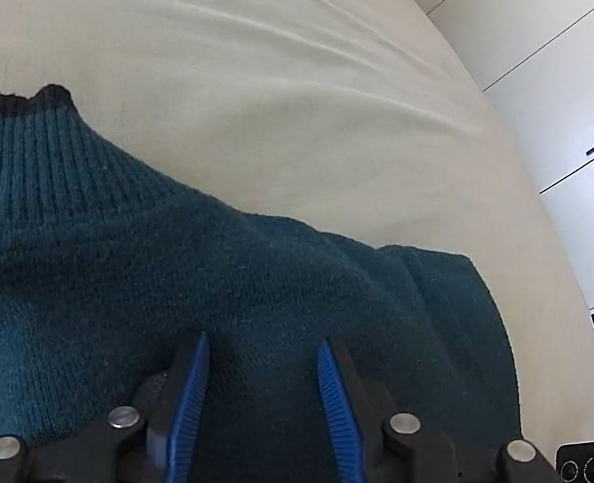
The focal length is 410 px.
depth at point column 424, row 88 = 48.5 cm.
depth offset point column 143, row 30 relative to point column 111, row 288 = 7.7 cm.
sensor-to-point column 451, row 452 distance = 6.7 cm.
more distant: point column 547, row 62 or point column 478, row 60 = Point column 478, row 60.
